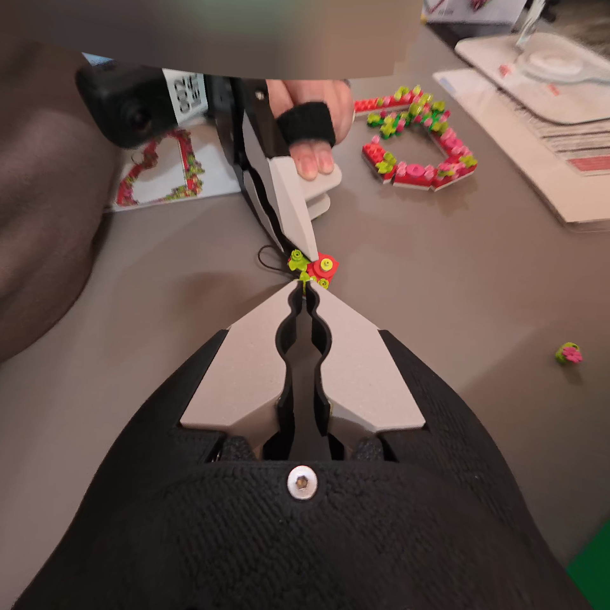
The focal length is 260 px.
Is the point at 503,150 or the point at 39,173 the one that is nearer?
the point at 39,173

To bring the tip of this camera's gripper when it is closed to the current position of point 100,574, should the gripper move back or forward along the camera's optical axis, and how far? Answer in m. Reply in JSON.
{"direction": "back", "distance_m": 0.114}

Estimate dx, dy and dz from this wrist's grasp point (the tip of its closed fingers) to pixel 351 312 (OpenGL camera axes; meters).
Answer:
(0.020, -0.017, 0.047)

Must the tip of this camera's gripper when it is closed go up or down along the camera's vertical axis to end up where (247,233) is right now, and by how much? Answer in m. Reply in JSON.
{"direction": "up", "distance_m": 0.047}

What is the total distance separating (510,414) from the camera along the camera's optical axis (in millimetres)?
146

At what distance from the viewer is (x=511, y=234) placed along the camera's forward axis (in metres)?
0.208

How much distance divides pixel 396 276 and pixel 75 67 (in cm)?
27.3

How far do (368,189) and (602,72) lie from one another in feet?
1.199

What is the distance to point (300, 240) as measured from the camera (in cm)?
16.2

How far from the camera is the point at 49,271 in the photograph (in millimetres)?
159

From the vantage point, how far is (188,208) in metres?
0.229

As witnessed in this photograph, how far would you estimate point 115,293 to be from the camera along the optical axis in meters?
0.188

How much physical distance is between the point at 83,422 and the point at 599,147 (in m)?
0.492

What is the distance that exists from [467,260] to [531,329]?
63 mm

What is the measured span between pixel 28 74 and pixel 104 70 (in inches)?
1.88

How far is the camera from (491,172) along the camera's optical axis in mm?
245

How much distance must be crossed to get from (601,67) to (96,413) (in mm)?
636

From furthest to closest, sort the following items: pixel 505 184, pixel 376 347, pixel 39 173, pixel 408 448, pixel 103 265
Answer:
pixel 505 184, pixel 103 265, pixel 39 173, pixel 376 347, pixel 408 448

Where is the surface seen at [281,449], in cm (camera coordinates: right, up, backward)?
(-1.3, -7.9, -14.0)

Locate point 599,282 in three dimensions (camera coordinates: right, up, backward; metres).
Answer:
(0.214, 0.016, -0.185)

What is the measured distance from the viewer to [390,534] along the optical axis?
0.043m

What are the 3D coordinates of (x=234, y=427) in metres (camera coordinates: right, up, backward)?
(-0.018, -0.031, -0.064)

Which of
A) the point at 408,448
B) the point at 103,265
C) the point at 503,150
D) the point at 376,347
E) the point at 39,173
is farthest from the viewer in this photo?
the point at 503,150

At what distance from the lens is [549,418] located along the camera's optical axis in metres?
0.145

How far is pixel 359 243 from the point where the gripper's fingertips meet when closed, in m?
0.078

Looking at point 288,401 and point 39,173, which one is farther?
point 39,173

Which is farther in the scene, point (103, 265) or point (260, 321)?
point (103, 265)
